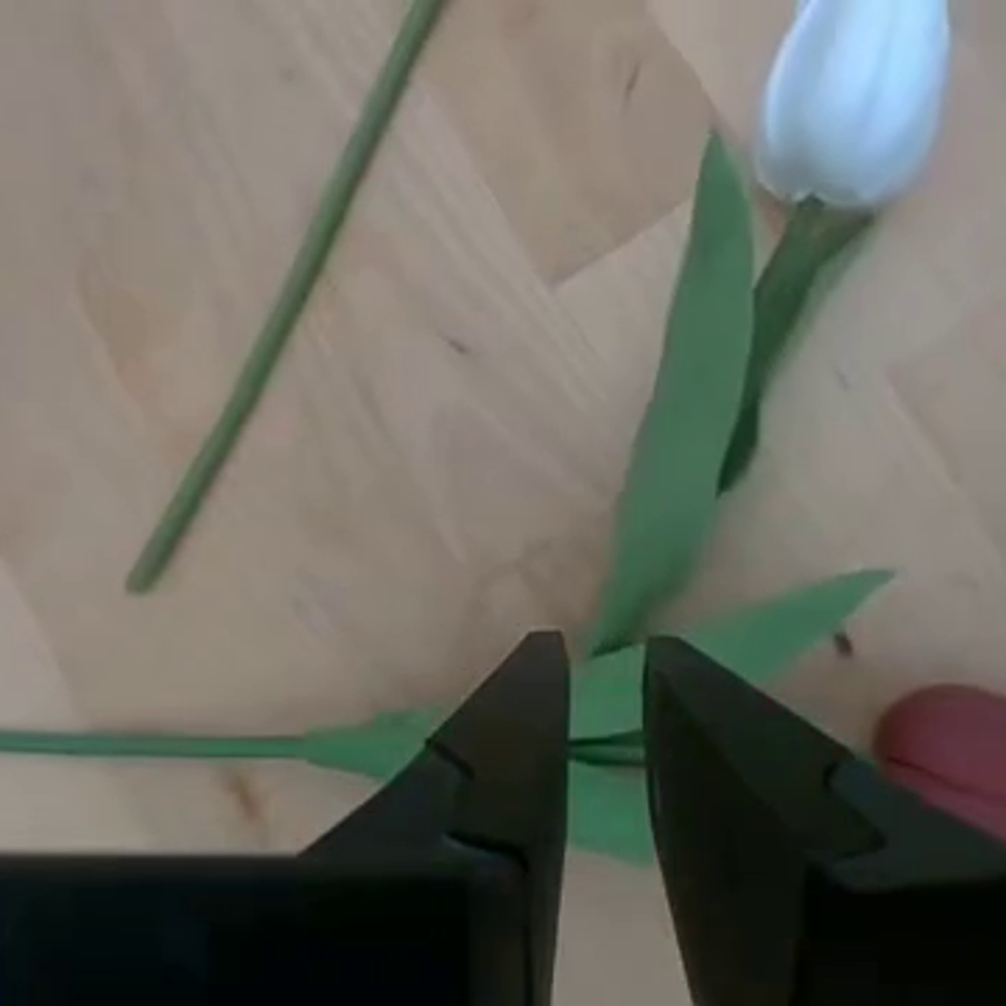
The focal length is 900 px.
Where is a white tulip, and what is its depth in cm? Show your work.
Location: (859, 79)
Edges: (767, 87), (941, 110)
Apparent size = sqrt((941 - 767)^2 + (110 - 87)^2) = 176 px
Actual size: about 3.1 cm
Depth = focal length * actual size / apparent size = 900 * 3.1 / 176 = 15.9 cm
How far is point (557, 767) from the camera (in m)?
0.072
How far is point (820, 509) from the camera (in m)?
0.180
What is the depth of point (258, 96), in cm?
20.2
